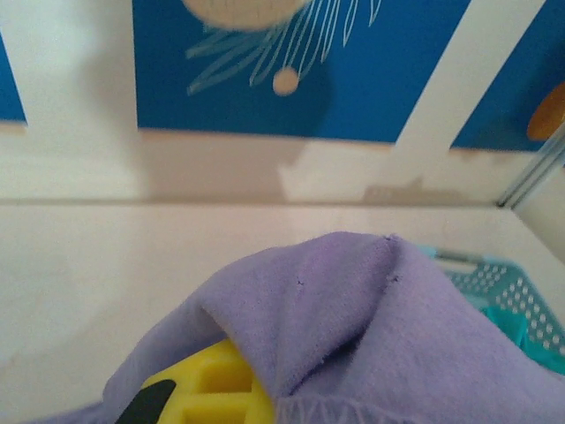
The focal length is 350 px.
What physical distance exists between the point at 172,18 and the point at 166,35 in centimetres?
2.1

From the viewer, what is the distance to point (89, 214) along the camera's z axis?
19.51 inches

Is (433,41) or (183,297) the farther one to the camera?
(433,41)

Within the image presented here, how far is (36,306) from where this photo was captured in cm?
38.6

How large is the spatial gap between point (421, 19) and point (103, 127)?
1.438 ft

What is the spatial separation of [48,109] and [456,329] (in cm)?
48.8

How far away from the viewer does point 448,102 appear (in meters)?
0.566

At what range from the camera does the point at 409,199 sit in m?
0.722

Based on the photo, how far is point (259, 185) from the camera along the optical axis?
0.584 meters

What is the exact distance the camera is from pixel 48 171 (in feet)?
1.525

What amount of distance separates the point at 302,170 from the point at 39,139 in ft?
1.222

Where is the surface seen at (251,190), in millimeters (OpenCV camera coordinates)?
(-54, -36, 587)

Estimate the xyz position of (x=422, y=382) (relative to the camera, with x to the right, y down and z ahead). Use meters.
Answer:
(0.022, 0.027, 0.055)

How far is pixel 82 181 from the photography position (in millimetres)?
489

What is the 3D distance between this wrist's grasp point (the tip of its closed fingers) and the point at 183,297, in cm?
37.5

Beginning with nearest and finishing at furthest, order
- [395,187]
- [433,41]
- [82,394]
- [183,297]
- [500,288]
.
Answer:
1. [82,394]
2. [183,297]
3. [433,41]
4. [500,288]
5. [395,187]

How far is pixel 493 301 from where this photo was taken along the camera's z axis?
1.813 ft

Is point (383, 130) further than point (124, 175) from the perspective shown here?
Yes

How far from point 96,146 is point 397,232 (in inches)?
19.91

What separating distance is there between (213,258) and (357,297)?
0.443 meters

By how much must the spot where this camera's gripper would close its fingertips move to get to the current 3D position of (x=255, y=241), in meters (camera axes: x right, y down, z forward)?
(-0.044, 0.011, 0.441)

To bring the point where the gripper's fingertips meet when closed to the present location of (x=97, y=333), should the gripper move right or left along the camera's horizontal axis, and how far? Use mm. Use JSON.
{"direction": "left", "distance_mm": 207}

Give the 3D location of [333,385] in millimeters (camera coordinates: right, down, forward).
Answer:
(9, 30, 60)

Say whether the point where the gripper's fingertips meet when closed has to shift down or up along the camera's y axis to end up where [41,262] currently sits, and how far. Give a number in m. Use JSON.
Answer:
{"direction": "down", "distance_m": 0.029}

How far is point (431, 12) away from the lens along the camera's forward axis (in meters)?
0.451

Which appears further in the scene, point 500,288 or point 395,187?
point 395,187

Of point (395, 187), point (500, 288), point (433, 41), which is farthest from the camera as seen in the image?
point (395, 187)
